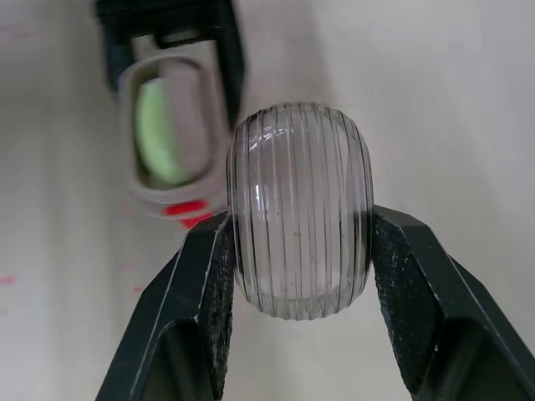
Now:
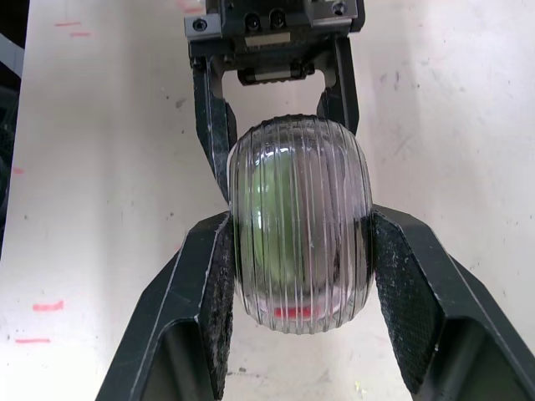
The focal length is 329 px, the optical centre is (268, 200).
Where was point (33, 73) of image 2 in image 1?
out of view
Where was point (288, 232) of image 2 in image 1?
moved
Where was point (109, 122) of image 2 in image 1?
[40, 113]
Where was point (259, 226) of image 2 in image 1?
moved
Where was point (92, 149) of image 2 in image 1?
[26, 139]
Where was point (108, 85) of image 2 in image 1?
[38, 82]
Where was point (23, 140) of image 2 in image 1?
out of view
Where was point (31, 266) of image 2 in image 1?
out of view
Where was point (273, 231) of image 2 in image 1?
moved
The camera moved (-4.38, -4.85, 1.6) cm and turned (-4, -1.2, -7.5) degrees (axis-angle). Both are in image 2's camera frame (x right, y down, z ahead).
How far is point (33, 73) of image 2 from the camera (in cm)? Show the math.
In image 1: out of view, so can't triangulate
Depth ≈ 23.7 cm
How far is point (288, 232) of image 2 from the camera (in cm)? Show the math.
In image 1: it moved, so can't triangulate
Depth ≈ 8.5 cm
